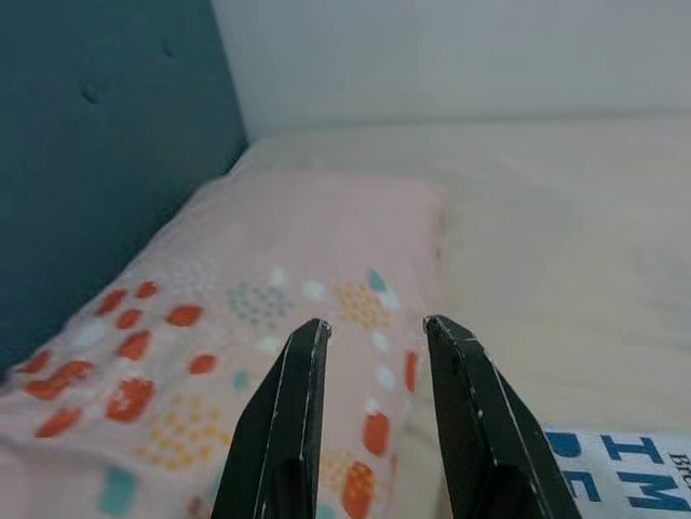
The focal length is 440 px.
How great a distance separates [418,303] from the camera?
46.1 centimetres

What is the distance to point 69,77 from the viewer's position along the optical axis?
48.0 centimetres

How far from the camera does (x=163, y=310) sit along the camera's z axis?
0.387 m

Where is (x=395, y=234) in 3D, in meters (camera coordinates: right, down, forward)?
(0.056, -0.030, 0.520)

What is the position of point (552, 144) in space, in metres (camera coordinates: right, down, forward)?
(0.385, -0.218, 0.830)

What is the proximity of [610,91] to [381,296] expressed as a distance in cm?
75.9

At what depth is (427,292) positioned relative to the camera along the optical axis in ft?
1.597

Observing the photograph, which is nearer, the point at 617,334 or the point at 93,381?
the point at 93,381

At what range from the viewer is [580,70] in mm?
859

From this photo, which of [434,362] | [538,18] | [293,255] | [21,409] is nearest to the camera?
[434,362]

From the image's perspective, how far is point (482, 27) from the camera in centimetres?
82.7

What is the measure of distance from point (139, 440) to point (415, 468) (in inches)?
9.26

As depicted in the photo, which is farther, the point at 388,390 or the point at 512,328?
the point at 512,328

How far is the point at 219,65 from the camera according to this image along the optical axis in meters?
0.833

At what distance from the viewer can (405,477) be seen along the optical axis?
39.4 cm

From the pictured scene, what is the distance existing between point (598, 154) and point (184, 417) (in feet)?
2.656

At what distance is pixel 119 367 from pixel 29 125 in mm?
269

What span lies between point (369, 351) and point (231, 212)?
0.258 m

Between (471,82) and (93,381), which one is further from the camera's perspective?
(471,82)

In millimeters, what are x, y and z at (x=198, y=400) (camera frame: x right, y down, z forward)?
(-107, 100, 315)

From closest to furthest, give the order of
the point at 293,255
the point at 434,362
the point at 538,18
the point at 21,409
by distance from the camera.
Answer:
the point at 434,362, the point at 21,409, the point at 293,255, the point at 538,18

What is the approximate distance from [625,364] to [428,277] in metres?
0.221

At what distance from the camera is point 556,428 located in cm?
41.0
